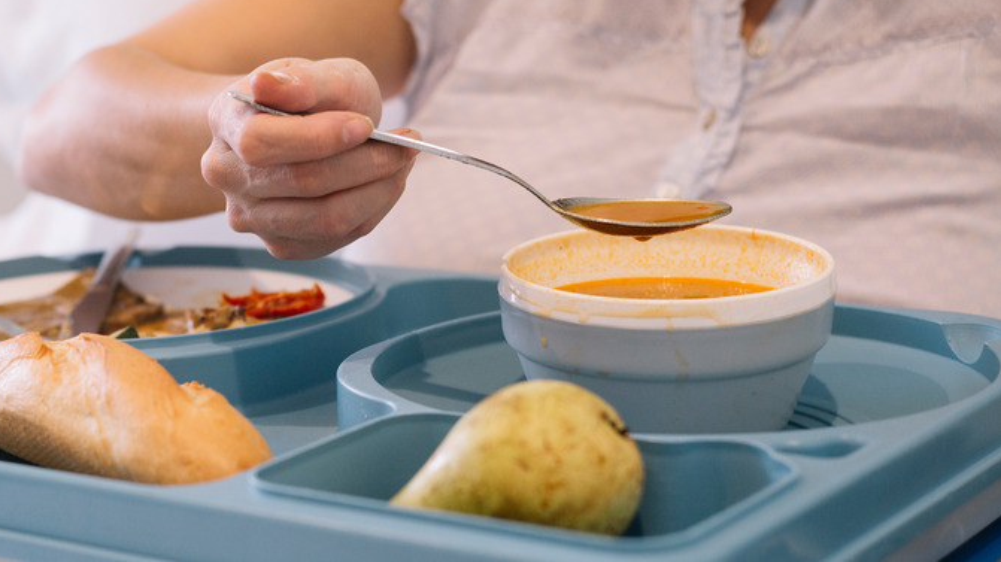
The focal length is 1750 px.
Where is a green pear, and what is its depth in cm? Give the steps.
Pixel: (534, 461)
Endpoints: (424, 464), (642, 461)
Size in pixels = √((642 − 424)² + (464 − 461)²) = 218 px
True size ≈ 6.6 cm
Depth = focal length × true size / size in pixels = 1750 × 6.6 / 218 = 53.0 cm
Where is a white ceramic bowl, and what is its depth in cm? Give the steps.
Pixel: (675, 336)
Endpoints: (501, 309), (827, 339)
Size in pixels = √((827 − 501)² + (339 − 309)²) = 327 px
True size ≈ 11.4 cm
Depth = focal length × true size / size in pixels = 1750 × 11.4 / 327 = 61.0 cm
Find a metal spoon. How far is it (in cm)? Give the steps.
Pixel: (573, 206)
Endpoints: (233, 94), (725, 215)
Size in pixels = √((725 − 233)² + (215 − 94)²) = 507 px
True size ≈ 20.5 cm
Depth = focal length × true size / size in pixels = 1750 × 20.5 / 507 = 70.8 cm
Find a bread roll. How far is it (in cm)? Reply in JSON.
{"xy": [102, 413], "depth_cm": 59.7}
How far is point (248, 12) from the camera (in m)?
1.033
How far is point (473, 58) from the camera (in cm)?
104.8
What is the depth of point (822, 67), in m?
0.957
